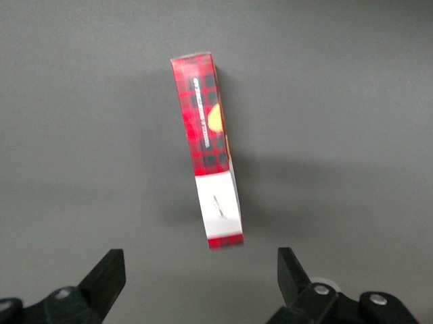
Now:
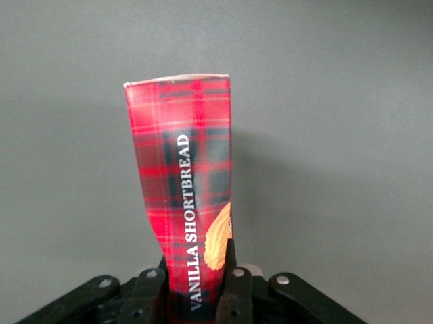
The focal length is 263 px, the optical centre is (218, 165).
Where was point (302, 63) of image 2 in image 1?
[285, 63]
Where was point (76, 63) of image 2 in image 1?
[72, 88]
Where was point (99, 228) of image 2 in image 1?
[108, 241]
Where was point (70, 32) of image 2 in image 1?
[62, 59]
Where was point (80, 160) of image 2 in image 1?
[85, 178]
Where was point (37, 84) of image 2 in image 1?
[37, 111]
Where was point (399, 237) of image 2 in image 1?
[399, 221]
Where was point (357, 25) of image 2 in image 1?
[333, 23]
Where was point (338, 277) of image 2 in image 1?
[344, 266]
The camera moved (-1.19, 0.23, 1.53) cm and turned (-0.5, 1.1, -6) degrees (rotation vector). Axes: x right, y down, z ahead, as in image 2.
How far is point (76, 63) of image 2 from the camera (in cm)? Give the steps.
Same point in image 1: (72, 88)
Lens distortion: small
Without the rotation = (72, 88) rotated by (0.5, -1.1, 6) degrees = (74, 69)
Disparity in y = 69 − 63 = 6 px, too small to triangulate
Depth by eye ≈ 33.6 cm
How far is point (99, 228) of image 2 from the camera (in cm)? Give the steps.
Same point in image 1: (108, 241)
Lens distortion: small
Without the rotation = (108, 241) rotated by (0.5, -1.1, 6) degrees = (95, 227)
Disparity in x = 95 − 99 = -4 px, too small to triangulate
Depth by eye ≈ 38.8 cm
